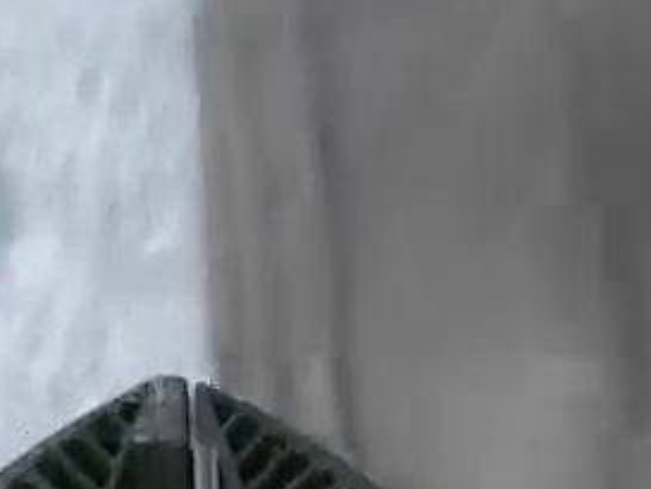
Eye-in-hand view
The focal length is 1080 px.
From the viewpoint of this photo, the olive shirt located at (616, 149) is 0.209 meters away.
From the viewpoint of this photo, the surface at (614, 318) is 0.214 meters away.
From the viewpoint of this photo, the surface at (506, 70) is 0.205 meters away.
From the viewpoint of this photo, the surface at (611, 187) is 0.210 meters away.
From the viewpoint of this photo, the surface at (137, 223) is 0.205 meters away.
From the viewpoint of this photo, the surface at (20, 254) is 0.205 meters away.
